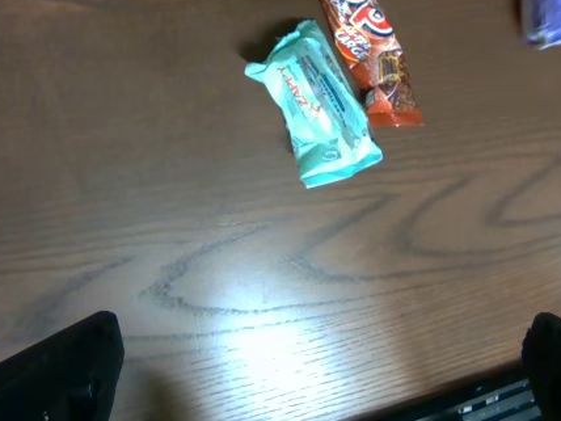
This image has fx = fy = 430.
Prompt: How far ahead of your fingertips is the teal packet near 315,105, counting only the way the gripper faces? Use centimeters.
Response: 22.9

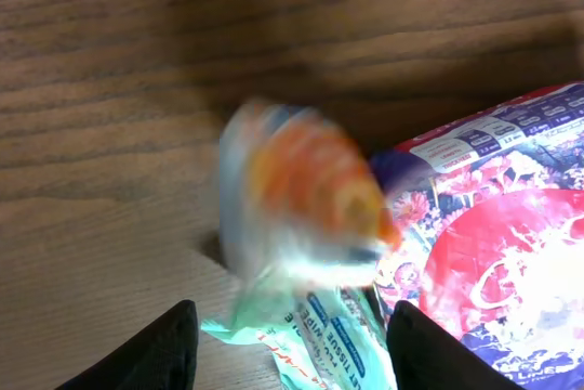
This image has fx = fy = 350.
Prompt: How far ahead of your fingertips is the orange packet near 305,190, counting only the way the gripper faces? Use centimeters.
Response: 6.1

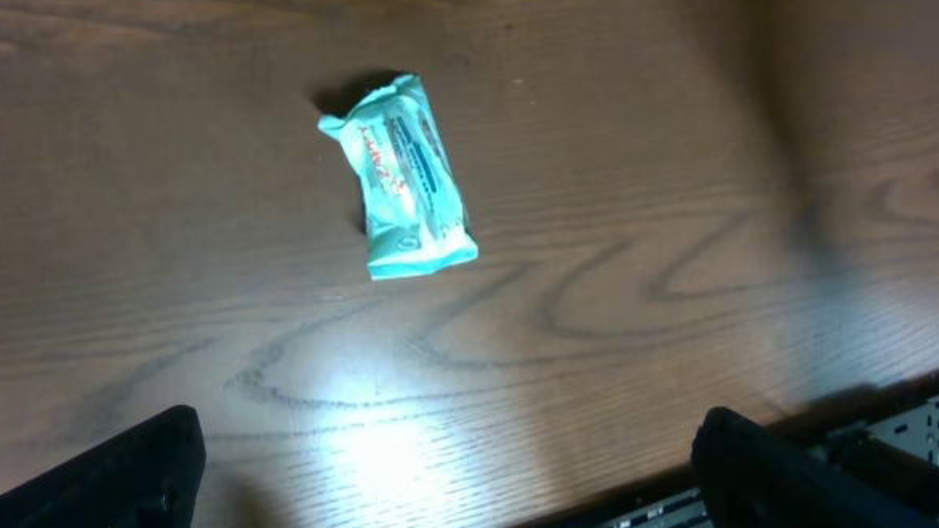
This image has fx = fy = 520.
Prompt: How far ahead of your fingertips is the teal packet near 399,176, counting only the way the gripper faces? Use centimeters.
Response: 22.2

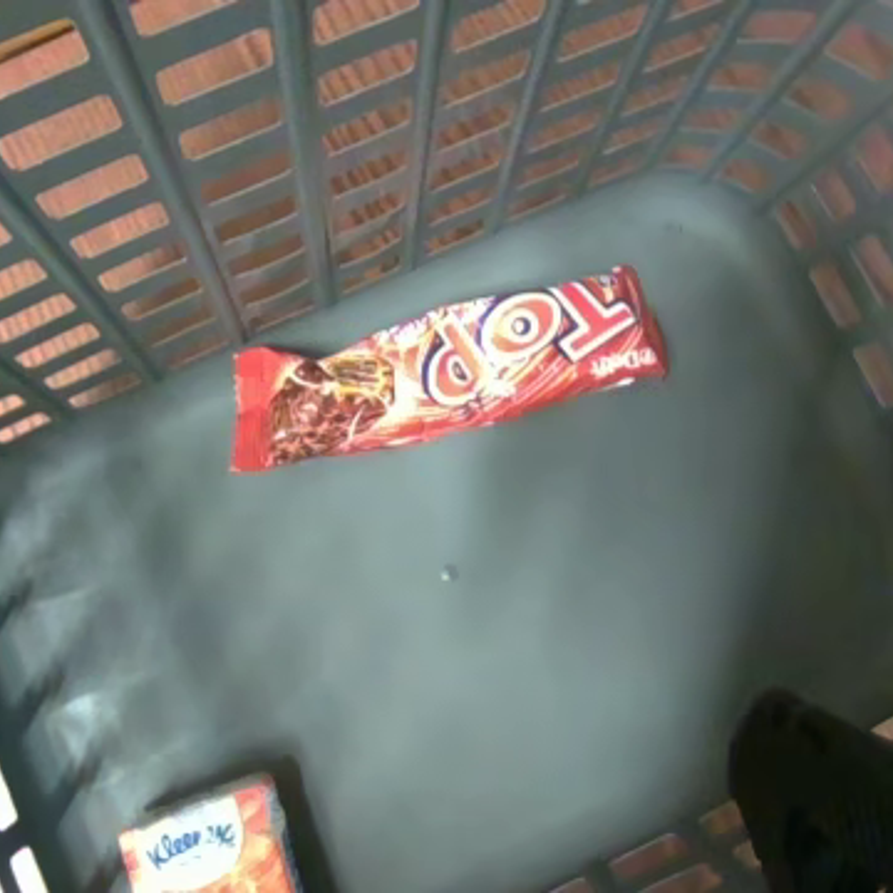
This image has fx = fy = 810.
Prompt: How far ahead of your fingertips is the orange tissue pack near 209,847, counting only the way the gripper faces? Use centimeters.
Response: 11.5

